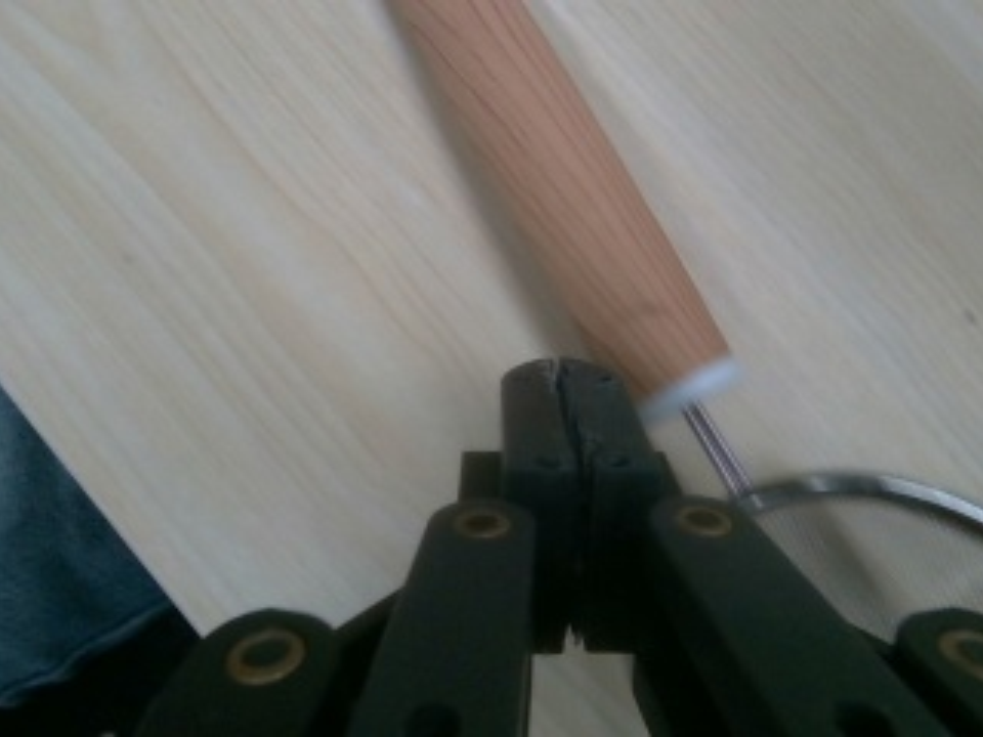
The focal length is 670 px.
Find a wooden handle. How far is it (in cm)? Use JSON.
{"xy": [591, 228], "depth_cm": 12.5}
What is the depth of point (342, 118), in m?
0.141
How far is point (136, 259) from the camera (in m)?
0.144
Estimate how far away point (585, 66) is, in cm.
13.9
